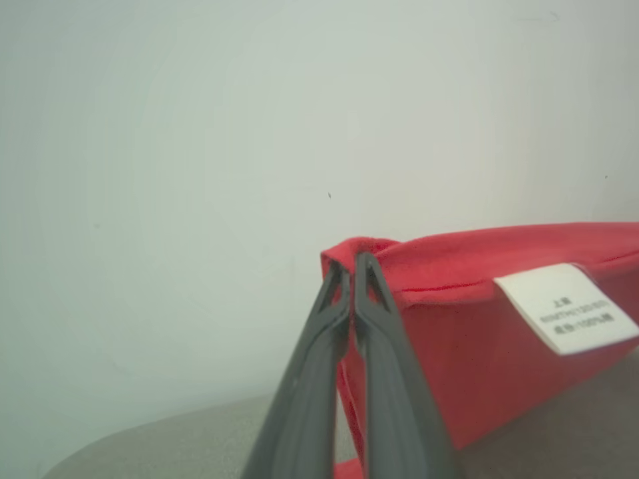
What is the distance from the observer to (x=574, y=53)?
0.558 metres

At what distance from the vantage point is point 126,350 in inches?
23.66

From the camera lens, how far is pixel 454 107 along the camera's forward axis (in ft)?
1.860

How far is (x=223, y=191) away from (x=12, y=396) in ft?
1.773

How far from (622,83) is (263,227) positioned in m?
0.747

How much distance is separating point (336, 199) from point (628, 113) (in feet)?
2.025

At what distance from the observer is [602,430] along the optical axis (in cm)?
26.9

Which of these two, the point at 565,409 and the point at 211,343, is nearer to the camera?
the point at 565,409

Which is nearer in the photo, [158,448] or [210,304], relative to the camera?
[158,448]

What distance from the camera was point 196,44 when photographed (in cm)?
52.0

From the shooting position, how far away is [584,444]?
261 mm

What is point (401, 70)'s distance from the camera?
549 mm

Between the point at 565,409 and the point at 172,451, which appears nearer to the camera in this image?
the point at 565,409

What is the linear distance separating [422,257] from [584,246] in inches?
2.62

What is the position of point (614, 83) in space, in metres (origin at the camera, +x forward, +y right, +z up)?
(0.572, 0.573, 0.307)

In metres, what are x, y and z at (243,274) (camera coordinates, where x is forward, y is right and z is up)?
(0.596, -0.134, -0.063)

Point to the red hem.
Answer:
(520, 280)

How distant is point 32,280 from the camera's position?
1.858 ft
